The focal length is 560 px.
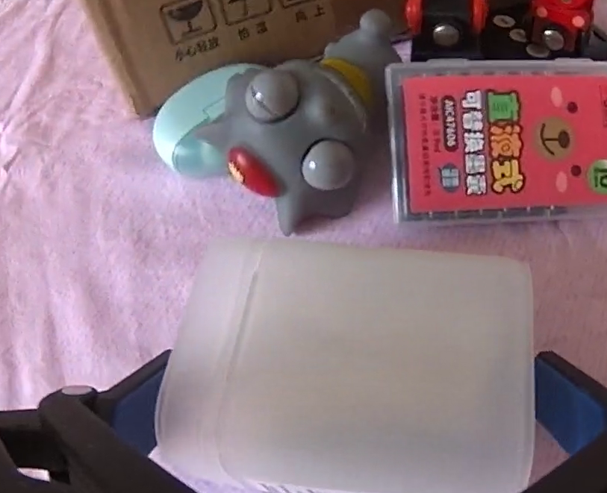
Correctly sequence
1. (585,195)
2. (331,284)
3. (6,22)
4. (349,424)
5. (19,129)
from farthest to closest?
(6,22), (19,129), (585,195), (331,284), (349,424)

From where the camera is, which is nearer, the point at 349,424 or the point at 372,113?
the point at 349,424

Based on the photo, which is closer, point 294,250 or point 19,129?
point 294,250

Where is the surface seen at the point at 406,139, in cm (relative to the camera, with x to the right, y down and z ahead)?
(3.3, -3.4, 17.5)

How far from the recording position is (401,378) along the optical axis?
11.7 cm

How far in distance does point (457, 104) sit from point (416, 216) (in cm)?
3.9

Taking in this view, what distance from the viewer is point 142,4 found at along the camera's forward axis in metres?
0.197

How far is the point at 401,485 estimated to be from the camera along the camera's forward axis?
108 millimetres

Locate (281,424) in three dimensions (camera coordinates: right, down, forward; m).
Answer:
(-0.005, 0.038, 0.115)

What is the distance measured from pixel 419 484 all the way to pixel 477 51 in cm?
15.8

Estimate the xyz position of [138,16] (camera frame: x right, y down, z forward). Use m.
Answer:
(-0.067, -0.090, 0.200)

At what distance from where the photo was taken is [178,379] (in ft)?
0.404

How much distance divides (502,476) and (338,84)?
12.5 centimetres

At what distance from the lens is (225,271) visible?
5.50 inches

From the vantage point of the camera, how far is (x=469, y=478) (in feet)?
0.349

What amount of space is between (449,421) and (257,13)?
0.177 meters

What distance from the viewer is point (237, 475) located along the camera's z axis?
11.3 centimetres

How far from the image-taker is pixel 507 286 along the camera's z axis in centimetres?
12.7

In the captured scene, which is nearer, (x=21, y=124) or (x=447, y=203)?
(x=447, y=203)

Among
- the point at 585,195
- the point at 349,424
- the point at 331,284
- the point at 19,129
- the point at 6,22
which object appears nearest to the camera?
the point at 349,424

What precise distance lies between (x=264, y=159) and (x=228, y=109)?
0.022 m

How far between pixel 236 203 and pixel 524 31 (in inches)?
6.05

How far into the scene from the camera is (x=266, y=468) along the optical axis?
0.112 metres
